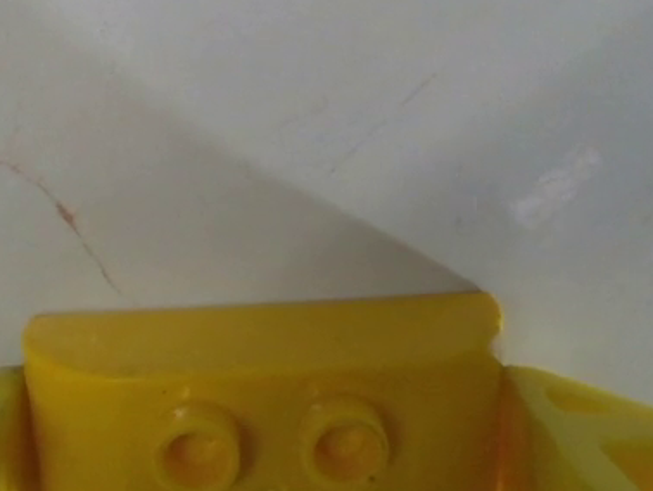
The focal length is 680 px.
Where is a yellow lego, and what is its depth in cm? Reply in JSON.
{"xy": [303, 436], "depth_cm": 7.4}
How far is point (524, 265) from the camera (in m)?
0.092
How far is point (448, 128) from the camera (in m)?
0.088
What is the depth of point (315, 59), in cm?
8.6
